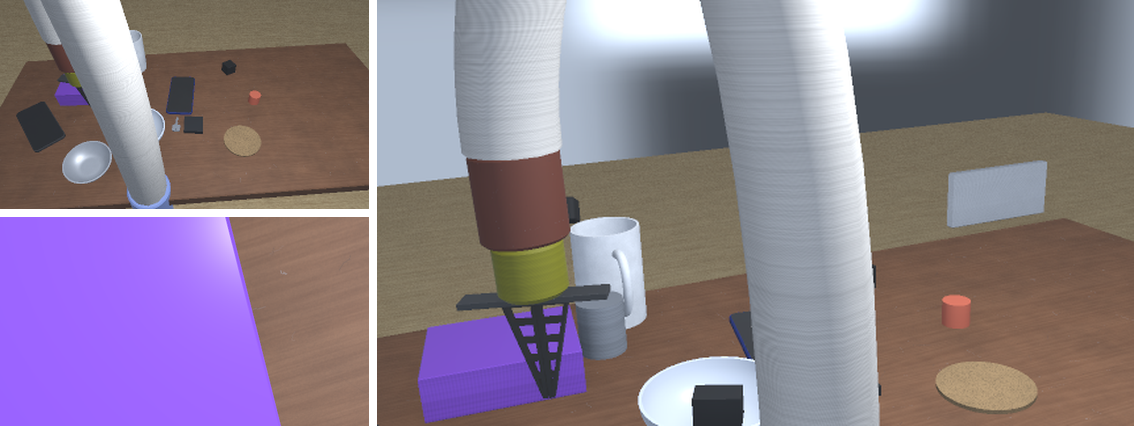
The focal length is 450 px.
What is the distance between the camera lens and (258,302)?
0.150m

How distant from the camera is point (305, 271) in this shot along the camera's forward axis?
14.6 cm

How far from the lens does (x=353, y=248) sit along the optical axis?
0.143 meters

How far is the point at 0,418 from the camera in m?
0.116

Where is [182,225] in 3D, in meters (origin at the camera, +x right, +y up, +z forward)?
(0.000, 0.021, 0.097)

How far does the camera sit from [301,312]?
152 millimetres

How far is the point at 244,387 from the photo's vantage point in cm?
11.3

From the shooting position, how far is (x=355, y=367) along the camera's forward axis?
160 mm

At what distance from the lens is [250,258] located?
145 mm

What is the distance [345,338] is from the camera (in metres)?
0.155
